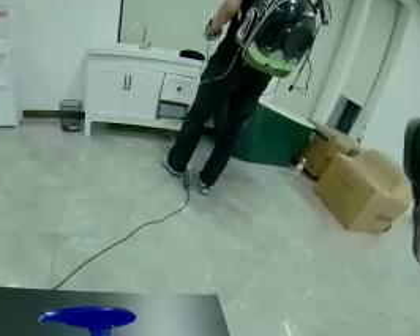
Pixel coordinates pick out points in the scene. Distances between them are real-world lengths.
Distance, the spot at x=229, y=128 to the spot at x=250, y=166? 1.01 meters
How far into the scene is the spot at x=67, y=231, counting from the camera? 1.13 meters
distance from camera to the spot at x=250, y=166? 2.75 meters
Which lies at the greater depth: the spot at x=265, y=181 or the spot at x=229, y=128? The spot at x=265, y=181
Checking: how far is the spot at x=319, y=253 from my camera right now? 1.87 meters
